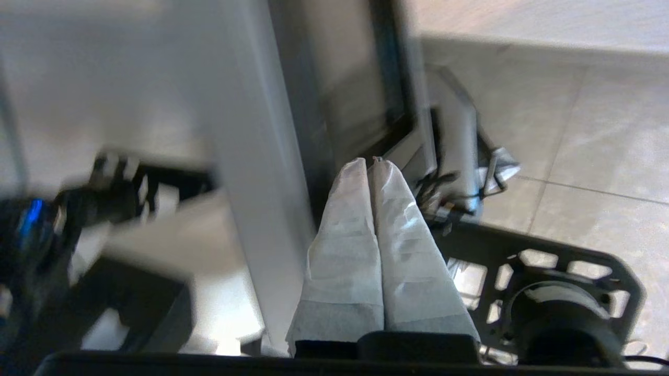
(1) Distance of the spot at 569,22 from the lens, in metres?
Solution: 0.279 m
